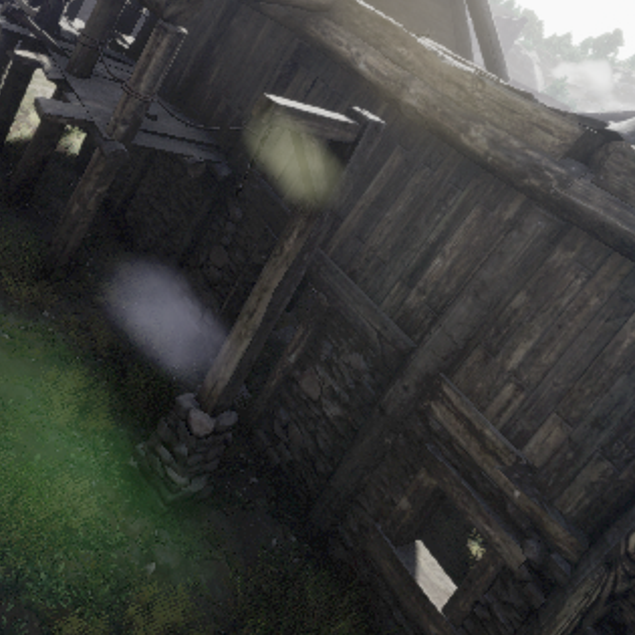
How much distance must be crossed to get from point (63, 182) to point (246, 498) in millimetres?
8154

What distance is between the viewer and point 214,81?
35.5 ft

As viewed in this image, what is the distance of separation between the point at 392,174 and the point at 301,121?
321cm

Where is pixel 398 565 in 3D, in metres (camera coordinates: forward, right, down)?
(7.50, 0.80, 2.58)

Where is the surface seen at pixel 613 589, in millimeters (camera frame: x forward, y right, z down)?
(6110, 2409, 2197)

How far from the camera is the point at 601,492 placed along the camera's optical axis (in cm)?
632

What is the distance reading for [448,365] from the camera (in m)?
7.32

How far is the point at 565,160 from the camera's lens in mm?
6743

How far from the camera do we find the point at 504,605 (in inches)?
268

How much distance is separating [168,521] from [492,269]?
4423mm

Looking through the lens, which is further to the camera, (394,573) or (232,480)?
(232,480)

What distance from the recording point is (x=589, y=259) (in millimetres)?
6479

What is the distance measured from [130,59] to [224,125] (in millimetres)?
3877

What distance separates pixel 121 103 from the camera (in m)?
8.48

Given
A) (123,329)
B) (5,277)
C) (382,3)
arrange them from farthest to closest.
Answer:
(382,3) > (123,329) > (5,277)

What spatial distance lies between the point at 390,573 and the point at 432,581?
437 mm

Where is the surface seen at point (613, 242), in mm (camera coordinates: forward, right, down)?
(6279, 2684, -740)

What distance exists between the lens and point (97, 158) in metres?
8.84

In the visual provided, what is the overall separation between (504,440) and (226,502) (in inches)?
131

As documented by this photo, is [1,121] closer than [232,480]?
No

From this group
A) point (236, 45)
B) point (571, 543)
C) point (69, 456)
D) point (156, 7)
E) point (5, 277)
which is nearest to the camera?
point (571, 543)

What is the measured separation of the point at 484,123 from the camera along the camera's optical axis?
7.27 m
